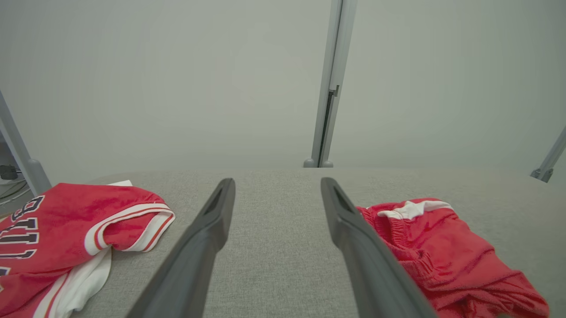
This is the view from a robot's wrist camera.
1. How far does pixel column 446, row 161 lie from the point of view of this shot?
847 millimeters
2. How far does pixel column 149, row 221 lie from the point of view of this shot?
266 millimeters
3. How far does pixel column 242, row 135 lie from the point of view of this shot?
744 millimeters
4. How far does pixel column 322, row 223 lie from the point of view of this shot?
304 millimeters
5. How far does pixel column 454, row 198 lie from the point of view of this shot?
381 millimeters
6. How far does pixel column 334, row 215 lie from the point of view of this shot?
85 millimeters
